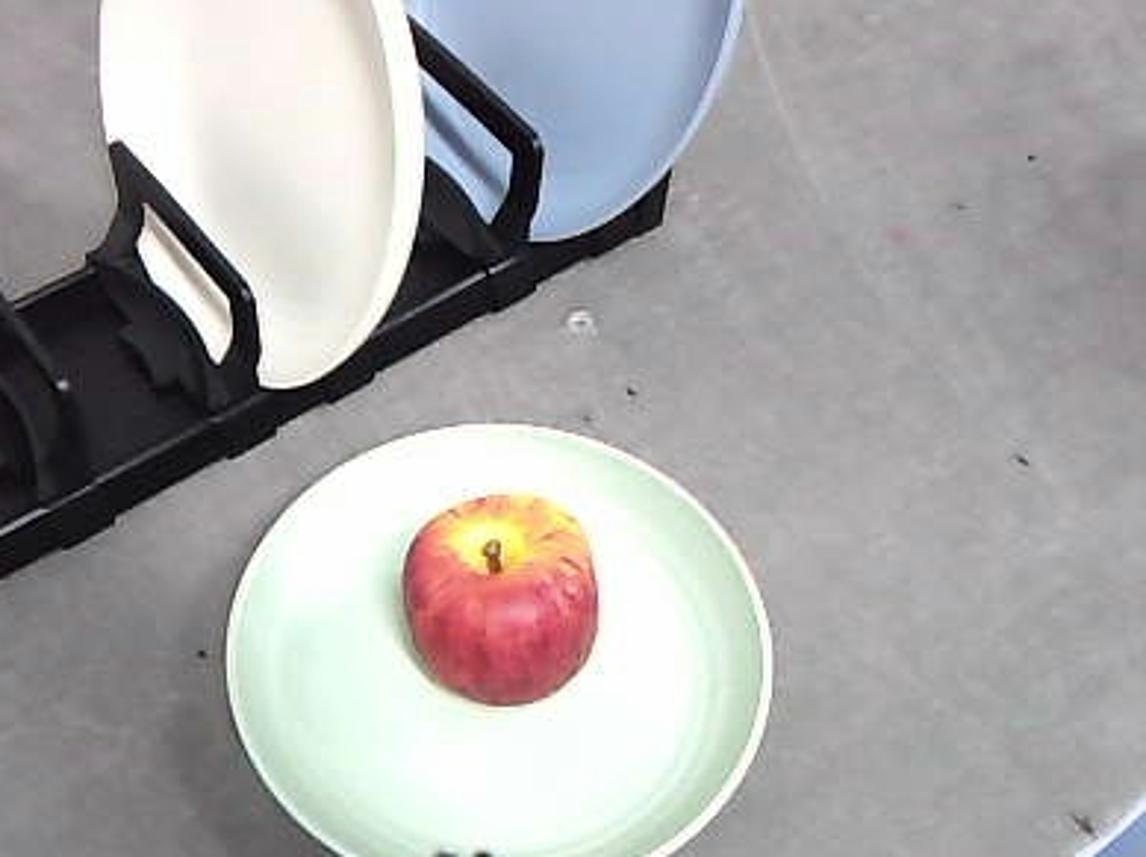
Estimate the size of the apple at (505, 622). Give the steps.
Physical size ≈ 7.3 cm
Opposite edges: (481, 500), (522, 702)
Size in the image = √((522 − 481)² + (702 − 500)²) = 206 px
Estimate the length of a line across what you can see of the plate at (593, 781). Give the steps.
Physical size ≈ 19.9 cm
Opposite edges: (231, 624), (769, 690)
Size in the image = √((769 − 231)² + (690 − 624)²) = 542 px
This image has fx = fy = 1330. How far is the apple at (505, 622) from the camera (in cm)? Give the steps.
Distance from the camera = focal length × physical size ÷ size in the image = 1330 × 7.3 ÷ 206 = 47.1 cm
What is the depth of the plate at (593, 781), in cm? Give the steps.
Distance from the camera = focal length × physical size ÷ size in the image = 1330 × 19.9 ÷ 542 = 48.8 cm
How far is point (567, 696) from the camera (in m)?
0.497
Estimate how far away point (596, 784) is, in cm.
48.1
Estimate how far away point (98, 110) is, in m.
0.665
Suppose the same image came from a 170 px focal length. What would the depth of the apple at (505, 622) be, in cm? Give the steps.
Distance from the camera = focal length × physical size ÷ size in the image = 170 × 7.3 ÷ 206 = 6.0 cm
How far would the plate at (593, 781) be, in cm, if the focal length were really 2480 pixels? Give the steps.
Distance from the camera = focal length × physical size ÷ size in the image = 2480 × 19.9 ÷ 542 = 91.1 cm
